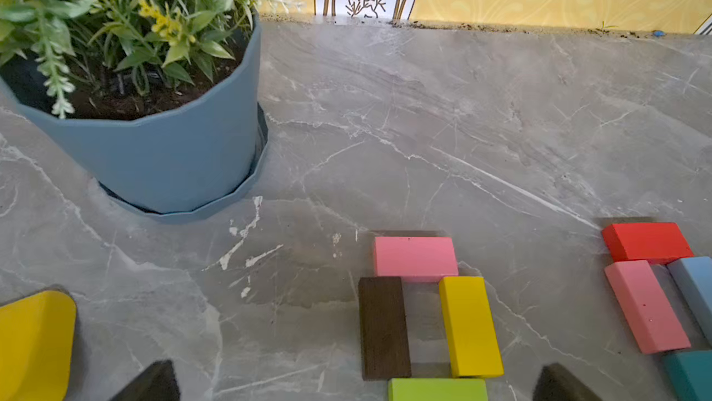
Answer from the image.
The axial distance from the jaws to the yellow scoop toy at (0,386) is six centimetres.
In this image, the yellow scoop toy at (0,386) sits on the gripper's left.
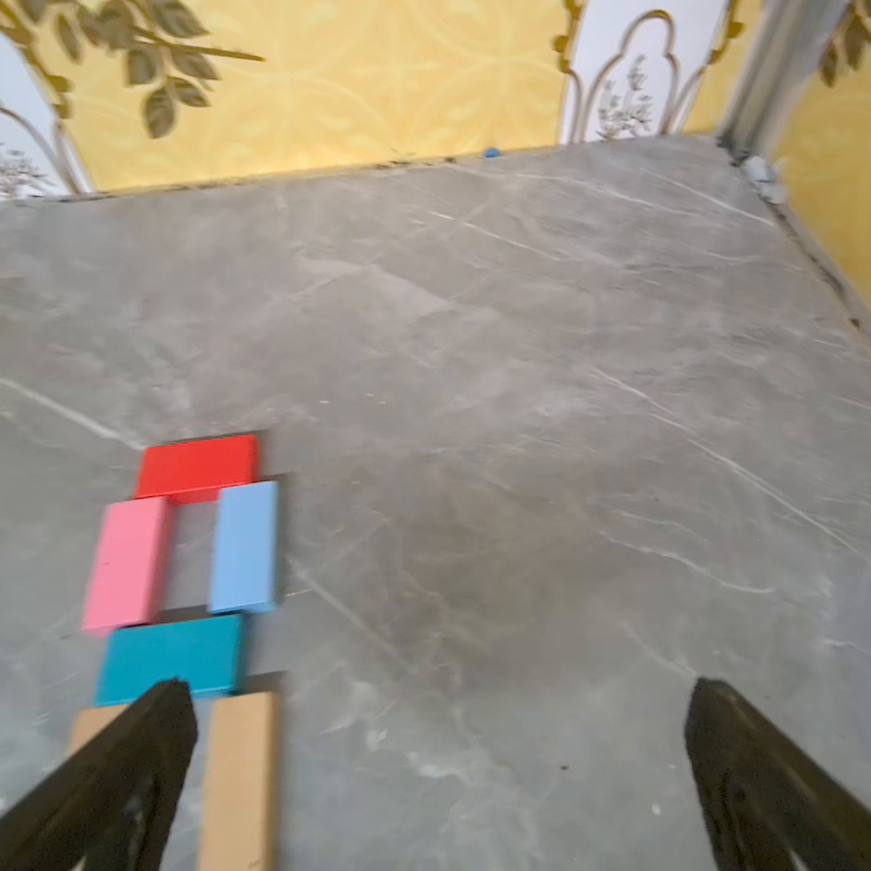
The axial distance from the jaws to the tan block at (236,778) is seven centimetres.
In this image, the tan block at (236,778) sits on the gripper's left.
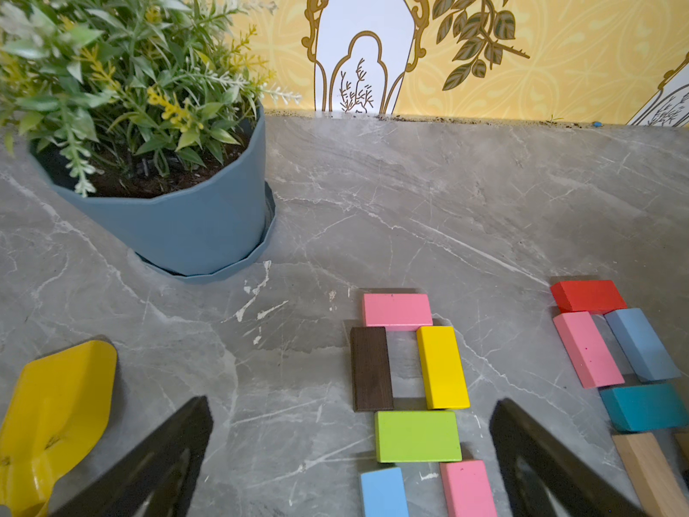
The axial distance from the jaws to the yellow scoop at (50,421) is five centimetres.
In this image, the yellow scoop at (50,421) sits on the gripper's left.
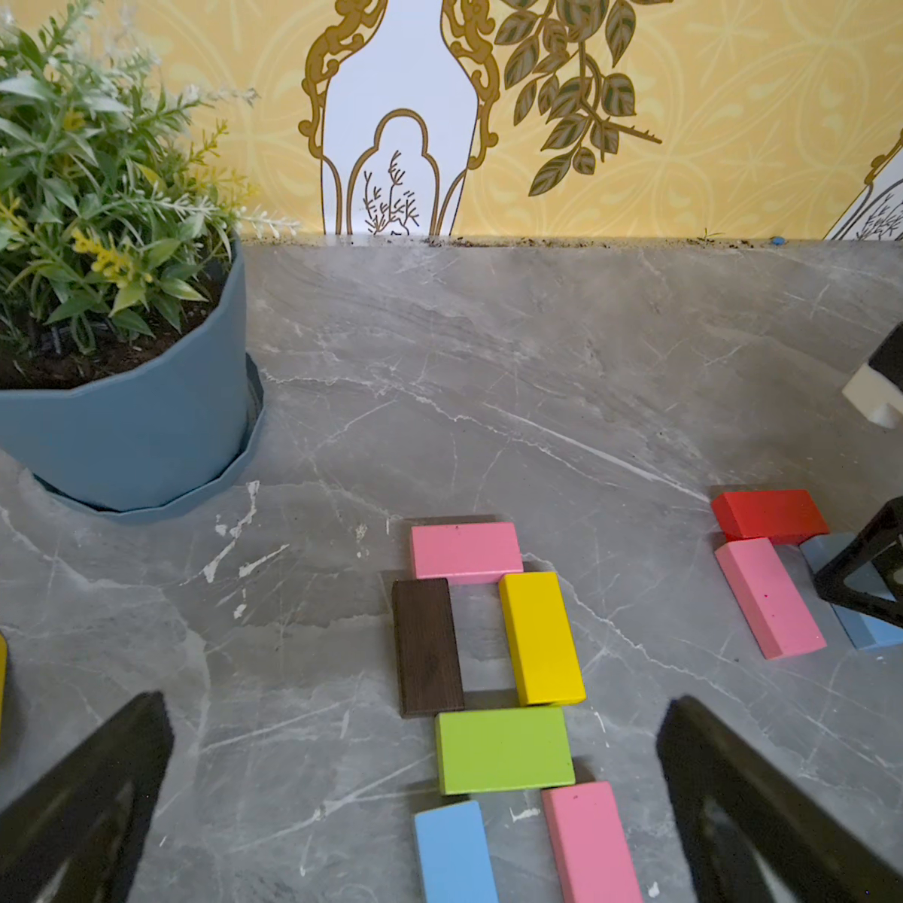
The axial distance from the jaws to the dark brown block at (427,649) is eleven centimetres.
In this image, the dark brown block at (427,649) sits on the gripper's right.
